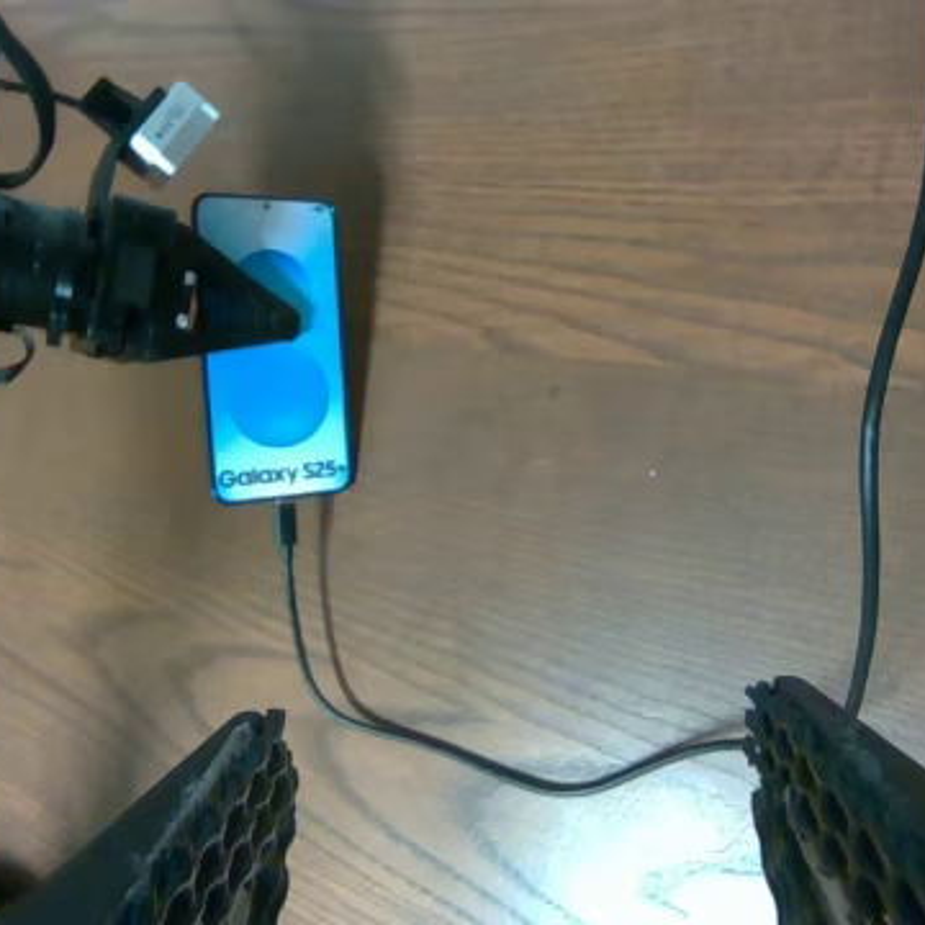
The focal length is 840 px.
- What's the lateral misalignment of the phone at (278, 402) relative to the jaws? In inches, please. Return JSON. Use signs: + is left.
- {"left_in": 4.4}
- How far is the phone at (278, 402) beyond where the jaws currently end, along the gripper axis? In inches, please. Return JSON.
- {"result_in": 13.2}
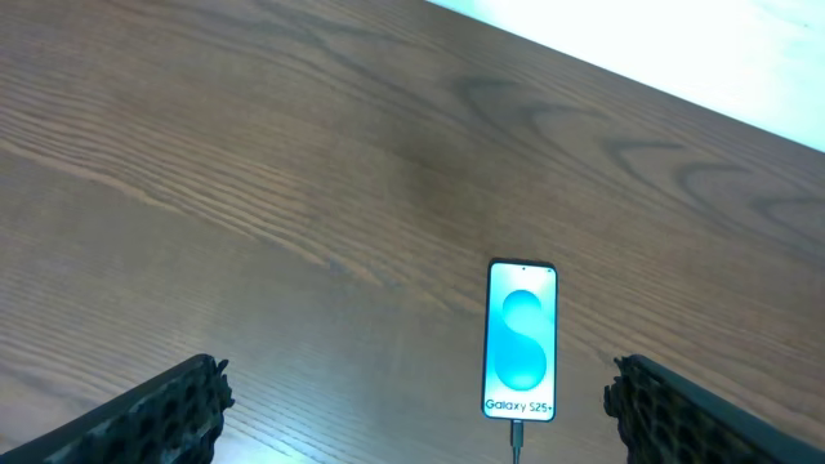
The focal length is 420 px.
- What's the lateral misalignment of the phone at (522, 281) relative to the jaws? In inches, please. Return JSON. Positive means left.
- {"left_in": -4.5}
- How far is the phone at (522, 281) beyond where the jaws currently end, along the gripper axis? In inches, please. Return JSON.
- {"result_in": 12.1}
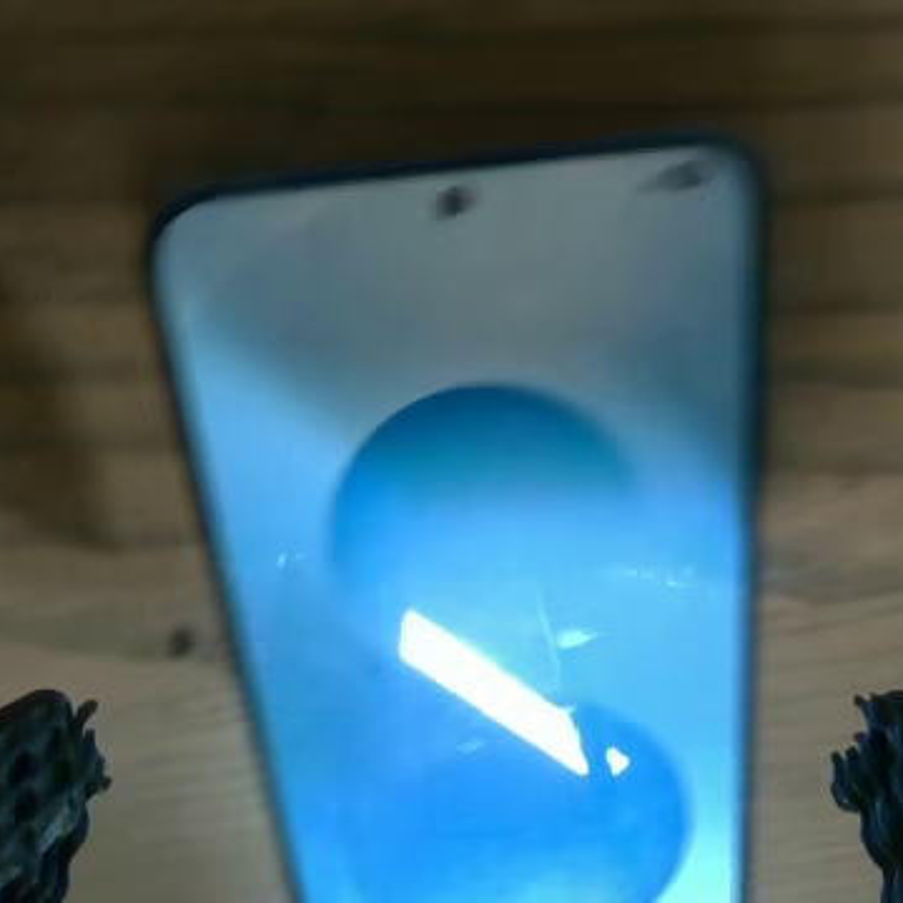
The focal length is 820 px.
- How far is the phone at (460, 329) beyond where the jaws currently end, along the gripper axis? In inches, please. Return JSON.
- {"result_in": 1.1}
